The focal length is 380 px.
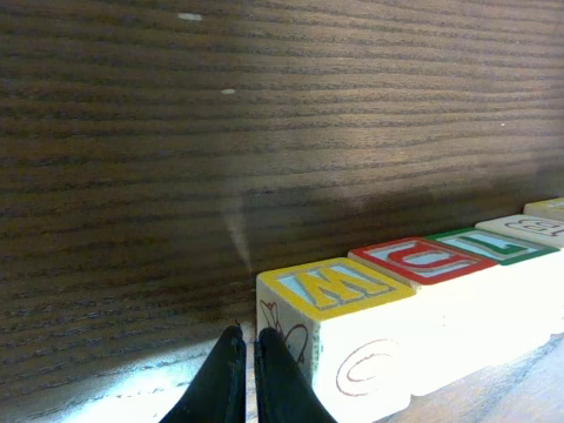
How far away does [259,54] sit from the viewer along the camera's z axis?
3.61 inches

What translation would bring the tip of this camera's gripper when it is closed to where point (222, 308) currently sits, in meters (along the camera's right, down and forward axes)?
(-0.007, -0.009, 0.004)

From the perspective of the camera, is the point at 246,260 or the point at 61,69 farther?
the point at 246,260

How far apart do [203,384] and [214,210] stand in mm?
42

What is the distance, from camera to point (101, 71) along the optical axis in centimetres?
7.5

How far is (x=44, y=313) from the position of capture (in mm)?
77

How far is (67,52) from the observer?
7.1 cm

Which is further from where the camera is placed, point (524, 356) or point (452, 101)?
point (524, 356)

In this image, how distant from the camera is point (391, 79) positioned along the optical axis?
0.115 m

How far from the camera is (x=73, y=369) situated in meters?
0.082

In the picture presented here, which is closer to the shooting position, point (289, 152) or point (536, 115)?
point (289, 152)

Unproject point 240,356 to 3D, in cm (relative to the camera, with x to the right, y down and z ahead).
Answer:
(-0.9, 3.0, 7.9)

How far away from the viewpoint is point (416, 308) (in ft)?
0.304

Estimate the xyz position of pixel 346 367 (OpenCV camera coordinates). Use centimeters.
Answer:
(1.4, 3.4, 8.5)

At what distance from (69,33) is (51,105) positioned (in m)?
0.014

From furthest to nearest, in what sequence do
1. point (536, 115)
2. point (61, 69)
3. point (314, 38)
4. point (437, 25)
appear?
point (536, 115)
point (437, 25)
point (314, 38)
point (61, 69)

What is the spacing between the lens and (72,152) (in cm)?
7.4

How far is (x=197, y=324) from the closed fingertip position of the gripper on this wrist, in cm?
1.4

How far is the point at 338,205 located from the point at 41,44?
0.082 metres

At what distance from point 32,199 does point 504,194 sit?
159mm

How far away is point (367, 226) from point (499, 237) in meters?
0.048

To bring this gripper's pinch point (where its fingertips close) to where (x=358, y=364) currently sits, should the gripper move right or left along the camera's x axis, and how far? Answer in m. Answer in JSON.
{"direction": "right", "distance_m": 0.026}

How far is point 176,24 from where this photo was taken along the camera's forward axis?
0.265ft

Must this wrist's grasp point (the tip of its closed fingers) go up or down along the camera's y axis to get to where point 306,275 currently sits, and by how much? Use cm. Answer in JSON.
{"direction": "up", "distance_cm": 1.7}

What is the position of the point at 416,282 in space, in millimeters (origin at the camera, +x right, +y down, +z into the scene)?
(33, 18, 96)

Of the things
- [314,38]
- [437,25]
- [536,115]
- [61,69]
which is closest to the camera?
[61,69]

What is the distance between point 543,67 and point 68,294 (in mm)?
178
